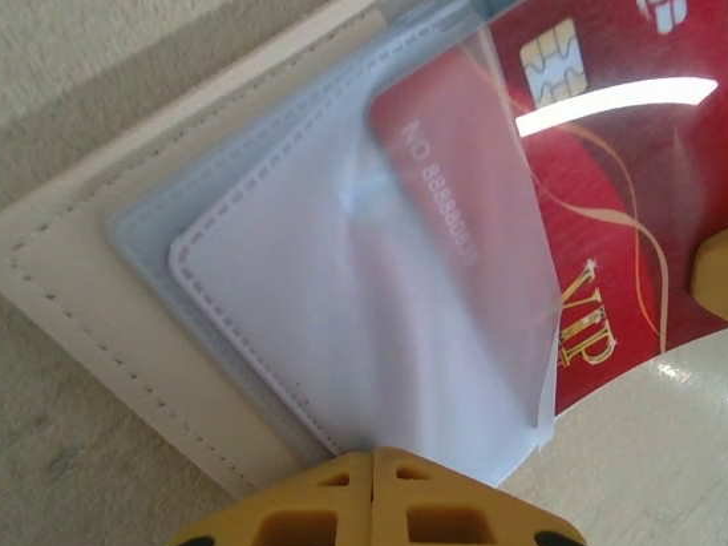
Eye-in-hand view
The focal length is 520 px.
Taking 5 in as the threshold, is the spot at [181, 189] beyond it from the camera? no
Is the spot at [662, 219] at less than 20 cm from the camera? yes
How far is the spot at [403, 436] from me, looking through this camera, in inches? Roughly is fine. 4
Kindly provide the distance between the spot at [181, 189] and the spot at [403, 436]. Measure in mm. 58
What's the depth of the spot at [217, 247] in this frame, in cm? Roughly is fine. 7
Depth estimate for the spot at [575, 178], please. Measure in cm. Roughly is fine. 9
